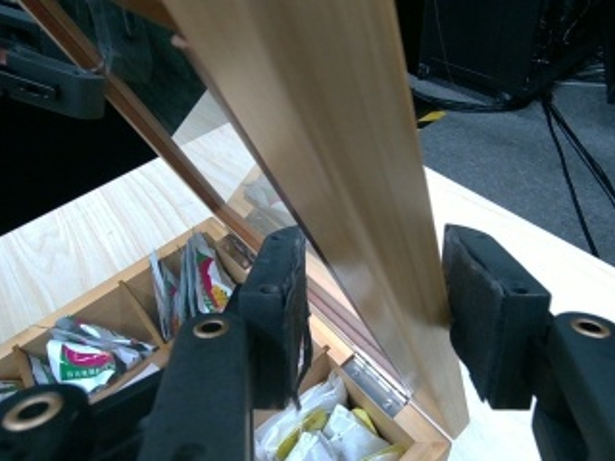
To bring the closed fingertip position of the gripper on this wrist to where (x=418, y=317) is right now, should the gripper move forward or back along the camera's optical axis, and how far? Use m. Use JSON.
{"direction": "back", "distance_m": 0.025}

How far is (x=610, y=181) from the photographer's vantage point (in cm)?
122.4

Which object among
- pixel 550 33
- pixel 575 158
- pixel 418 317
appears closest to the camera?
pixel 418 317

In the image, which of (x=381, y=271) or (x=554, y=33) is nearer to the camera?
(x=381, y=271)

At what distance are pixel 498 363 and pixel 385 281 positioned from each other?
2.6 centimetres

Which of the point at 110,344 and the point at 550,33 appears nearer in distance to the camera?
the point at 110,344

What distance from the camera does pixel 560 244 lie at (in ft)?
1.140

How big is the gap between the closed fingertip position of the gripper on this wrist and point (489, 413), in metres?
0.216

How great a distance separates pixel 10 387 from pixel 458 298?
11.27 inches

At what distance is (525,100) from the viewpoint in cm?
154.6

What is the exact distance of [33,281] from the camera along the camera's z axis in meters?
0.418

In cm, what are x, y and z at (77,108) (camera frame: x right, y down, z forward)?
(-11.2, -6.0, 21.1)

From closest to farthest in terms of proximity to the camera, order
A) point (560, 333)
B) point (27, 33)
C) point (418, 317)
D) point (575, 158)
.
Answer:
point (560, 333) → point (418, 317) → point (27, 33) → point (575, 158)

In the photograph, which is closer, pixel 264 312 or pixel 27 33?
pixel 264 312

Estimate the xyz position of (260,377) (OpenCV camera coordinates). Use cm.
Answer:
(-0.8, 2.7, 7.7)

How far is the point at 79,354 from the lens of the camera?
269 millimetres

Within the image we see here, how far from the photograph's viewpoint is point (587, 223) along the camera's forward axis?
113.5 centimetres

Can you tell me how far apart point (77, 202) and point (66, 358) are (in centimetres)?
27.6

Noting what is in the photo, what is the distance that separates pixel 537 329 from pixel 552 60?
1.840m

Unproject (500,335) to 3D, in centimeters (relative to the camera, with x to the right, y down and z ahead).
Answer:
(3.4, 1.9, 7.1)

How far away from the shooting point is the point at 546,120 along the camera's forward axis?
1.483 meters

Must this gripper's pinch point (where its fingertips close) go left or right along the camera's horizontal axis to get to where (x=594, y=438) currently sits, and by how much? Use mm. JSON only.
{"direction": "right", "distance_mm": 19}

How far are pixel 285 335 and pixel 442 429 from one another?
0.152 meters

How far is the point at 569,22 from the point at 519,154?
648 millimetres

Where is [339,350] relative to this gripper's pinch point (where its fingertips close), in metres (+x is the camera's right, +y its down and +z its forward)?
(0.001, 0.059, 0.122)

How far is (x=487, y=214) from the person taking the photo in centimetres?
38.6

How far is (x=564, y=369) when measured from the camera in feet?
0.198
